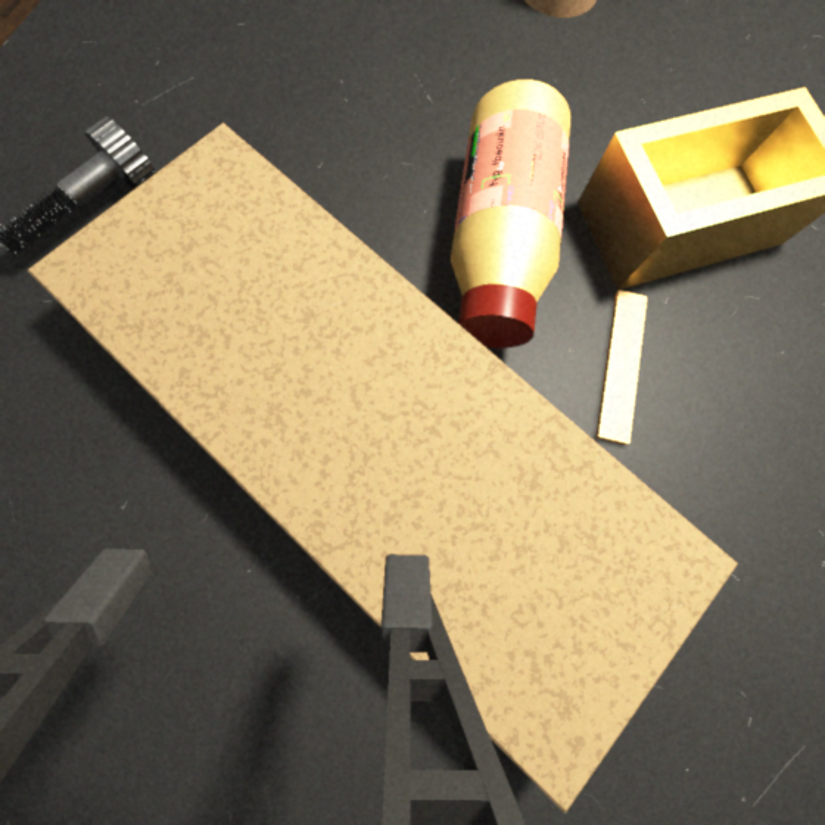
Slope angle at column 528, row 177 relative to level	6 degrees
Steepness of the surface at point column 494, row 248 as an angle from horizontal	32 degrees
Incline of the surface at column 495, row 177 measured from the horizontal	27 degrees
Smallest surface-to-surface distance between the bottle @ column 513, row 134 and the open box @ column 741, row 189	1.4 cm
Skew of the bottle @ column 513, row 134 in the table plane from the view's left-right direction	81 degrees
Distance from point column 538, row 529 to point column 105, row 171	23.0 cm
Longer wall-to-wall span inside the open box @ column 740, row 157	7.4 cm
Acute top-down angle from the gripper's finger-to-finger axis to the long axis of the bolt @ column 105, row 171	49 degrees
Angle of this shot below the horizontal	75 degrees
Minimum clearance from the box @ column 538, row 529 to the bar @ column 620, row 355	1.6 cm
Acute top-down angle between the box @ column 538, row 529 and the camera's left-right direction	43 degrees
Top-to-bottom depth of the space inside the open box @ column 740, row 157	3.3 cm
